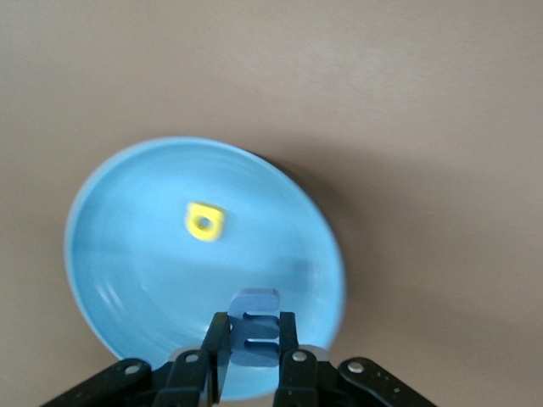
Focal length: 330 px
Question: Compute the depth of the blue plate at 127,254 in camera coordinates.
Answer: about 24.9 centimetres

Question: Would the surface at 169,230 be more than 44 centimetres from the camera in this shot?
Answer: nope

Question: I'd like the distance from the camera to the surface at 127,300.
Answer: about 25.7 centimetres

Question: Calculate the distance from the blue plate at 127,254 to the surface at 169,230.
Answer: about 4.0 centimetres

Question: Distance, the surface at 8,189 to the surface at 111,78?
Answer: about 12.9 centimetres

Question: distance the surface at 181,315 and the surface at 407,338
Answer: about 17.4 centimetres

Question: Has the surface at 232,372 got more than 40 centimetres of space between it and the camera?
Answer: nope

